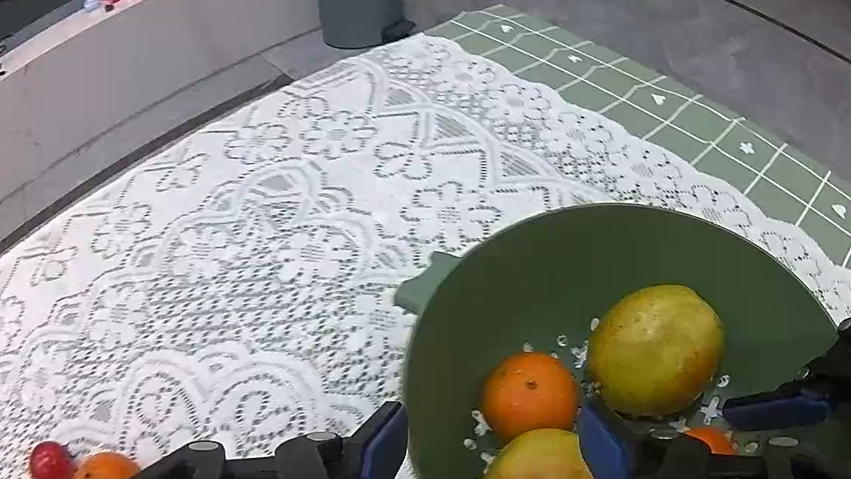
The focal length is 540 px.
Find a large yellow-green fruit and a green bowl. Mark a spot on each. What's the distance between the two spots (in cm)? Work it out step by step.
Large yellow-green fruit: pixel (656, 348), depth ≈ 23.9 cm
Green bowl: pixel (535, 285), depth ≈ 26.6 cm
Offset in the image plane ≈ 6.1 cm
Depth offset = 26.6 − 23.9 = 2.7 cm
Distance = √(offset in the image plane² + depth offset²) = √(6.1² + 2.7²) = 6.7 cm
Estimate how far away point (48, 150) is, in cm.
104.7
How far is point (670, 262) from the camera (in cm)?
27.1
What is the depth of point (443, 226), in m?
0.365
